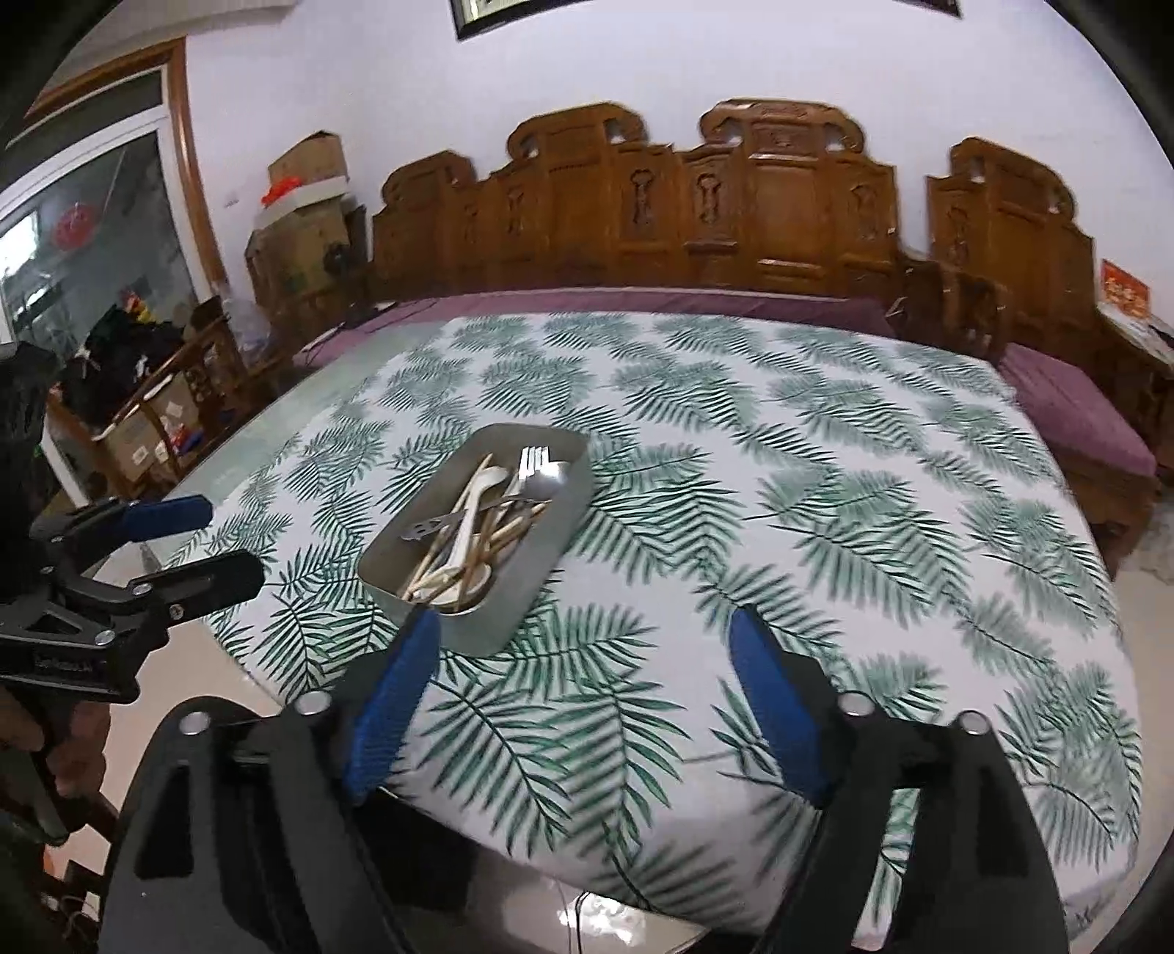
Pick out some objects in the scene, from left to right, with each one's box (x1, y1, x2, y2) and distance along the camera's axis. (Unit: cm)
1. wooden chair: [48, 316, 264, 499], 103.0 cm
2. clear plastic bag: [215, 284, 272, 367], 148.1 cm
3. cardboard box: [247, 200, 350, 301], 147.7 cm
4. cardboard box: [269, 131, 348, 184], 142.9 cm
5. purple seat cushion: [295, 288, 894, 368], 99.4 cm
6. gray rectangular container: [357, 423, 594, 657], 27.8 cm
7. carved wooden sofa: [373, 100, 957, 328], 105.1 cm
8. silver metal spoon: [401, 462, 570, 541], 41.4 cm
9. white spoon: [416, 467, 509, 589], 41.2 cm
10. silver metal fork: [505, 445, 550, 496], 42.9 cm

